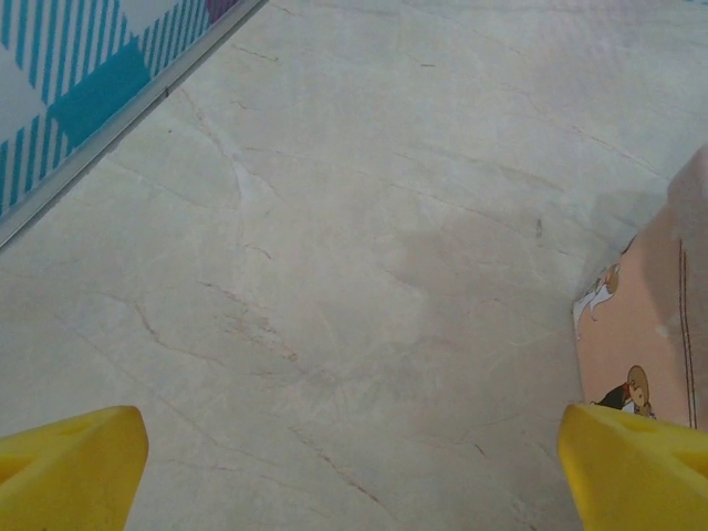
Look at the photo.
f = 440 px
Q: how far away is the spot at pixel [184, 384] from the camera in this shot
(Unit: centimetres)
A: approximately 16.8 centimetres
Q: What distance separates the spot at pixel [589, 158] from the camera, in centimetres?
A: approximately 23.1 centimetres
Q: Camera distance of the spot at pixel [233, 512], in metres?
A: approximately 0.144 metres
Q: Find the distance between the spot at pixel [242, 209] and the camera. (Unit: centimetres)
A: approximately 21.4 centimetres
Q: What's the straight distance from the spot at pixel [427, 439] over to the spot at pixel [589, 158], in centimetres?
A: approximately 17.4 centimetres
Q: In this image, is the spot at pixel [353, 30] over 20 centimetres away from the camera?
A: yes
